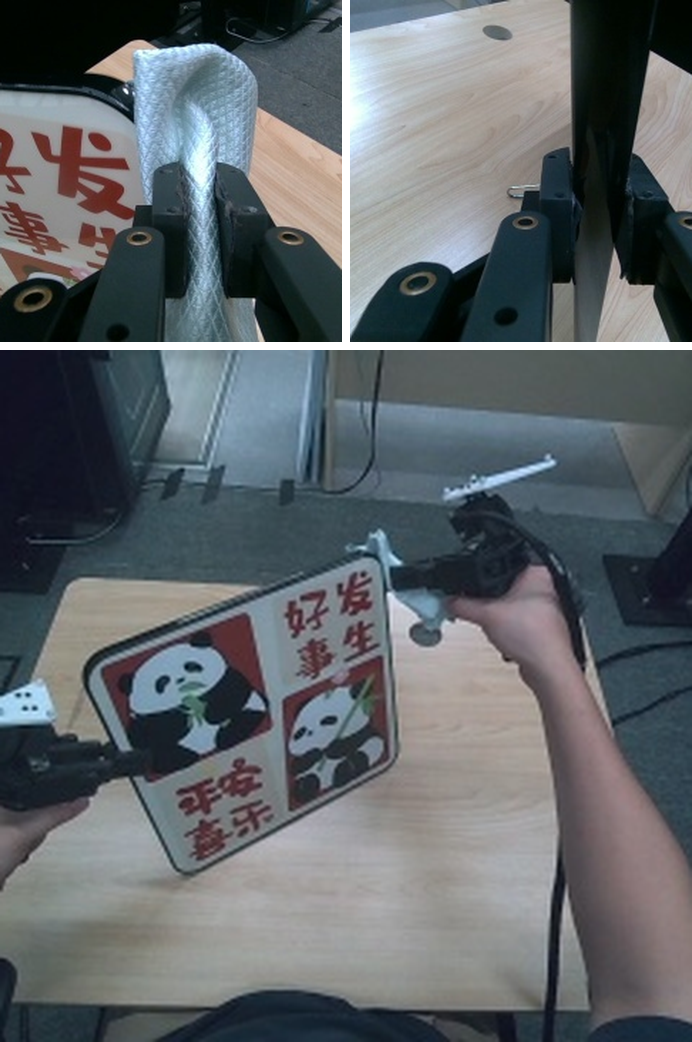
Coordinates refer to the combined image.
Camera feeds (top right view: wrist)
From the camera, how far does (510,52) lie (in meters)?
0.485

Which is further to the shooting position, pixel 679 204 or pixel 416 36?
pixel 416 36

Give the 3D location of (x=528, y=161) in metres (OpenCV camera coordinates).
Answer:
(0.010, -0.010, 0.342)

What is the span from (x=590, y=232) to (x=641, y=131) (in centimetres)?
36.5

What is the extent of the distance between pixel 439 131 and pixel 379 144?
0.060 metres

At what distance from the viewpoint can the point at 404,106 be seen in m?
0.366

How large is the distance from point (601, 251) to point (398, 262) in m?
0.204

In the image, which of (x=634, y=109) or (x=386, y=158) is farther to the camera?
(x=386, y=158)

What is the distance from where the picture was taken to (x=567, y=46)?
53.7 centimetres

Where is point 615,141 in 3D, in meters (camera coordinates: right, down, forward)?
(0.023, -0.007, 0.073)

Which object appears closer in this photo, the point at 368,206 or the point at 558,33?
the point at 368,206

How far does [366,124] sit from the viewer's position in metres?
0.338

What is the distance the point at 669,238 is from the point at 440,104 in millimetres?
348

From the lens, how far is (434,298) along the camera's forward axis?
0.058 metres

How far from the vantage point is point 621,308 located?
0.250 m

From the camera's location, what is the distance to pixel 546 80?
453mm

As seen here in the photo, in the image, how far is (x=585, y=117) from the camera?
7.4 cm

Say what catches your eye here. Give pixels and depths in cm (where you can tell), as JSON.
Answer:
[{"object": "board", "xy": [605, 107], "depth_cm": 7.0}, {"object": "small paper clip", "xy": [521, 190]}]
